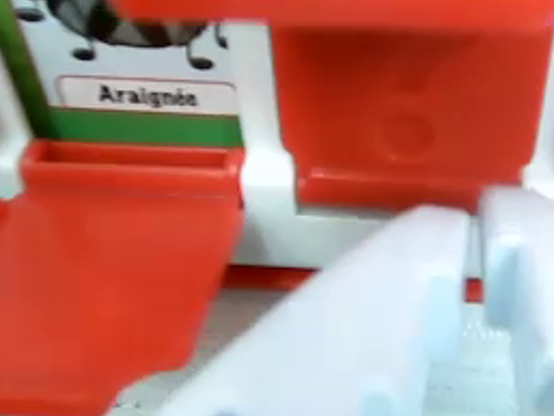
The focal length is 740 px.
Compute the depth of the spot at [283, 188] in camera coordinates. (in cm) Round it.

The depth of the spot at [283, 188] is 9 centimeters.

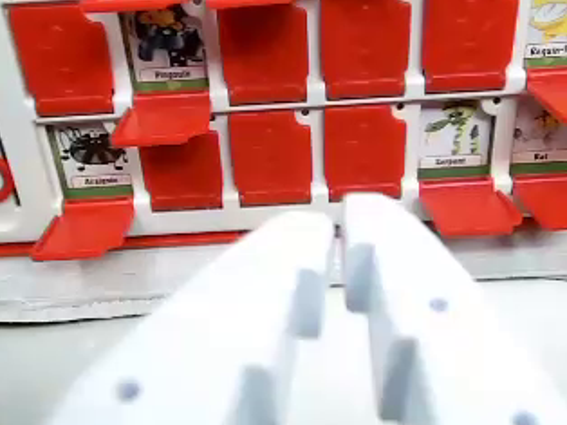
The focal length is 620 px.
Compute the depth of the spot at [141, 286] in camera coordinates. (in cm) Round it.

The depth of the spot at [141, 286] is 24 centimeters.

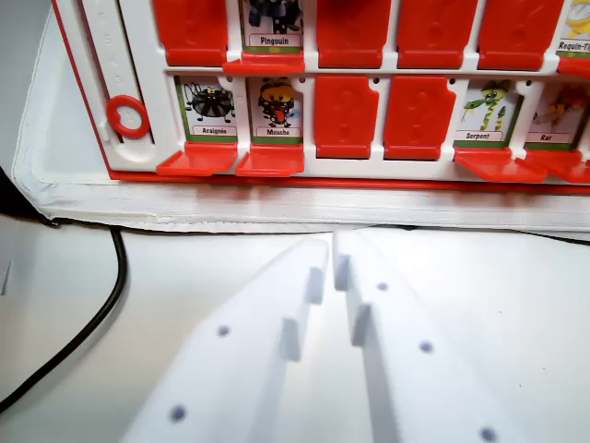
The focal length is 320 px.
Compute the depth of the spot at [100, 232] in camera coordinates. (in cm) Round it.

The depth of the spot at [100, 232] is 18 centimeters.

